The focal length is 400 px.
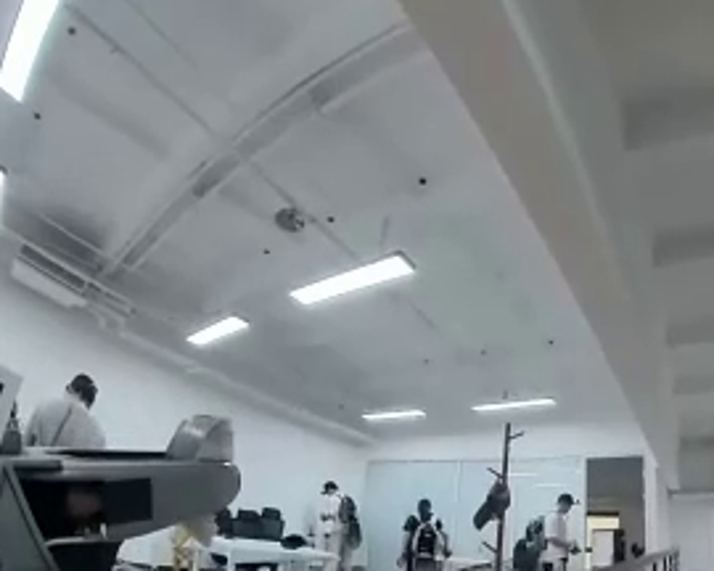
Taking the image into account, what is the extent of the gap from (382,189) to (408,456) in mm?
5391

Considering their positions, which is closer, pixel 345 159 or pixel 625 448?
pixel 345 159

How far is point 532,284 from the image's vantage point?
13.935ft

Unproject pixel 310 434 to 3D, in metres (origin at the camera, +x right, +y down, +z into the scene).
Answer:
(-1.002, 2.808, 7.675)

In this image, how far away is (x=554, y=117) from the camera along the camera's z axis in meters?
1.039

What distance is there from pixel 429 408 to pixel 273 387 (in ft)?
9.765

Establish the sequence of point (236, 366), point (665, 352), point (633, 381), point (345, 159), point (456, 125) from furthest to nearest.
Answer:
1. point (236, 366)
2. point (665, 352)
3. point (345, 159)
4. point (456, 125)
5. point (633, 381)

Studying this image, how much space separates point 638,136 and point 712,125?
1.797 ft

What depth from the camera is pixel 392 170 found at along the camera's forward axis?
356.7 centimetres

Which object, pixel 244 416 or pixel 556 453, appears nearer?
pixel 556 453

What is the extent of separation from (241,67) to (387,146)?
1.221 meters

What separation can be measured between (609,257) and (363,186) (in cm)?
268.2

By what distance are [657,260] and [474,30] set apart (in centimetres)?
354.5

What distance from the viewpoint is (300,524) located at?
677.5cm

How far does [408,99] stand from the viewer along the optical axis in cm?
293.1

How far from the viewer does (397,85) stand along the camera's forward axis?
2874mm

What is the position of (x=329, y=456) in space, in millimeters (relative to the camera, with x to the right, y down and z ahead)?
(-685, 3270, 7656)

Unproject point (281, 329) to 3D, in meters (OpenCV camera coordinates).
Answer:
(-1.214, 0.670, 6.734)

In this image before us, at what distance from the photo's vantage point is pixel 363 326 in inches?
237.96

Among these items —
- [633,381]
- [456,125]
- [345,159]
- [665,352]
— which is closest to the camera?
[633,381]

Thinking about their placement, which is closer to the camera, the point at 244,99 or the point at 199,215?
the point at 244,99

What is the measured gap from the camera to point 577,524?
15.804 ft

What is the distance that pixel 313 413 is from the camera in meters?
7.394
